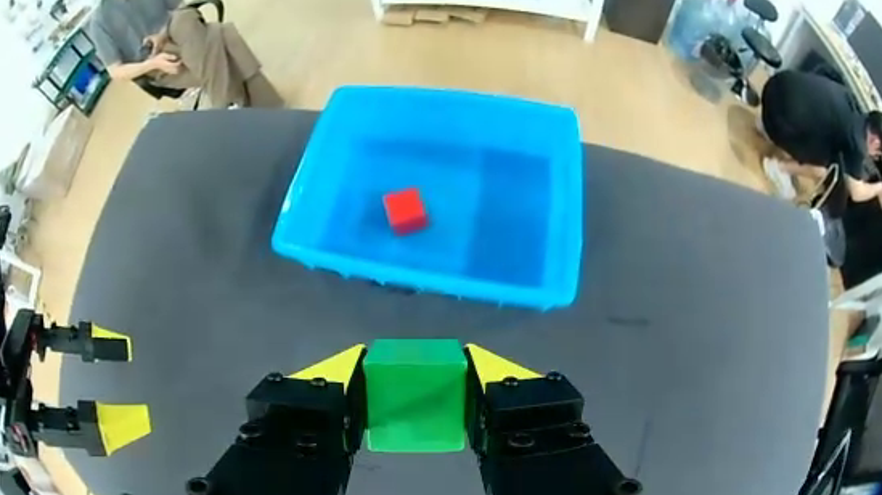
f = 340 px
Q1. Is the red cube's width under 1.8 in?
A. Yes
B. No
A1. A

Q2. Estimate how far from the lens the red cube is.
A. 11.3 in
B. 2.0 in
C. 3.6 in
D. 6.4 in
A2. A

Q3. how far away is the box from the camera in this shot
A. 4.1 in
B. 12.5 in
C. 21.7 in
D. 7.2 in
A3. B

